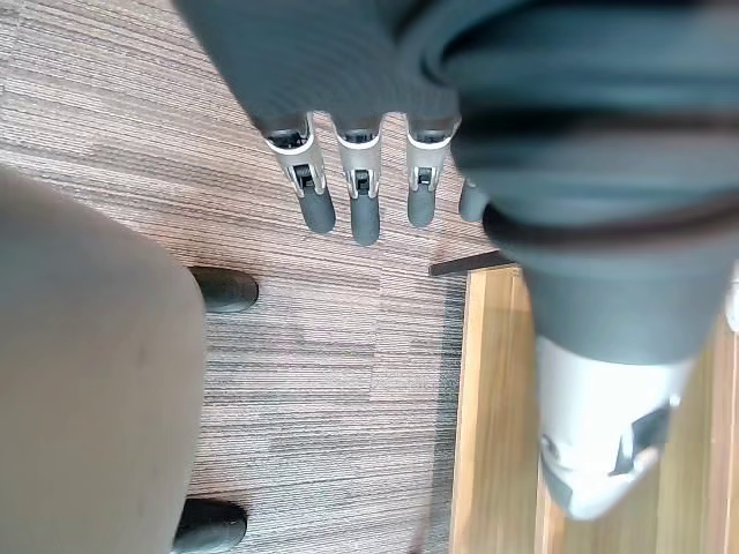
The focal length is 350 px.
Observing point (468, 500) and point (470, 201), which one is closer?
point (470, 201)

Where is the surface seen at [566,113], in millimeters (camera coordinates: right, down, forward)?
(25, -23, 47)

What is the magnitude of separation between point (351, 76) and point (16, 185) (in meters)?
0.138

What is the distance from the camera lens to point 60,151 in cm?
44.3

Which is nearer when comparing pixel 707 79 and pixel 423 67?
pixel 707 79

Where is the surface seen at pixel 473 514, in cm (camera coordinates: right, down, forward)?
(14.3, 35.6, 54.5)

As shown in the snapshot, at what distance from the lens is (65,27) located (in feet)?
1.467

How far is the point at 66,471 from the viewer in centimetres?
11.3

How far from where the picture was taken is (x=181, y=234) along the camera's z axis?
0.497 m

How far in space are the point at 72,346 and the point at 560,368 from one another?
0.153 m

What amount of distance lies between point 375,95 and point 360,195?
0.289ft

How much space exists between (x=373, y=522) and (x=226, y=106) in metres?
0.715

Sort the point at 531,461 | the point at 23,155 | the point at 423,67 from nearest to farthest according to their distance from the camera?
the point at 423,67, the point at 23,155, the point at 531,461

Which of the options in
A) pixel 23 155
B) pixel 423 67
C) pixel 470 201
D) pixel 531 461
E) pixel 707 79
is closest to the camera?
pixel 707 79

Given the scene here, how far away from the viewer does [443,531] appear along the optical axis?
64.7 centimetres

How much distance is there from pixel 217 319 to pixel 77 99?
341 mm

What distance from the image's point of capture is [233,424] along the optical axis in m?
0.515

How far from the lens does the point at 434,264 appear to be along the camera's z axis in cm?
63.9

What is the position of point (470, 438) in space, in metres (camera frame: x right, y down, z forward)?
(0.141, 0.243, 0.560)

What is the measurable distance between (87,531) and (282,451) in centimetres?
45.7

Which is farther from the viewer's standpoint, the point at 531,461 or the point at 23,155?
the point at 531,461

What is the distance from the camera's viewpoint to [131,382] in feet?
0.480

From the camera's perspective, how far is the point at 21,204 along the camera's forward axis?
11.8 centimetres
